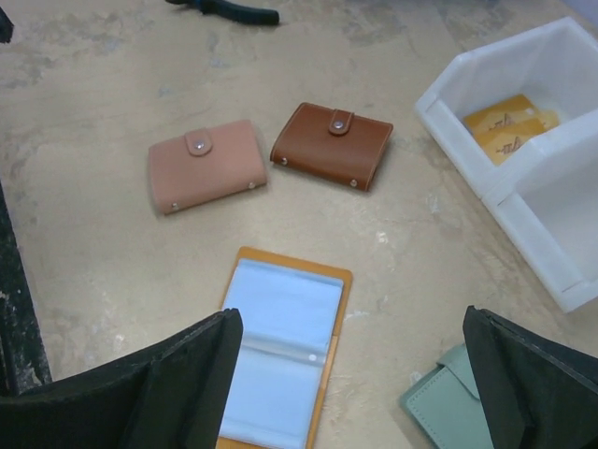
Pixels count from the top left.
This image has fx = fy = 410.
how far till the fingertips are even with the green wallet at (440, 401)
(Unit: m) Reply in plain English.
Along the tool axis, the green wallet at (440, 401) sits beyond the tool tip by 0.048 m.

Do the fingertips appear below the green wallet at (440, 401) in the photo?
No.

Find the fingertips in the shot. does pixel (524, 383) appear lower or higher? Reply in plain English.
In the shot, pixel (524, 383) appears lower than the fingertips.

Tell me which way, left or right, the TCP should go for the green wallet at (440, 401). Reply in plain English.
Relative to the gripper, the green wallet at (440, 401) is on the right.

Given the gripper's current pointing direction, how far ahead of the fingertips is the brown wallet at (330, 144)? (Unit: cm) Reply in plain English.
To be level with the brown wallet at (330, 144), the gripper must still advance 27.4 cm.

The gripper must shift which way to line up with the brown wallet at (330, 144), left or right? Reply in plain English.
Relative to my fingers, the brown wallet at (330, 144) is on my left.

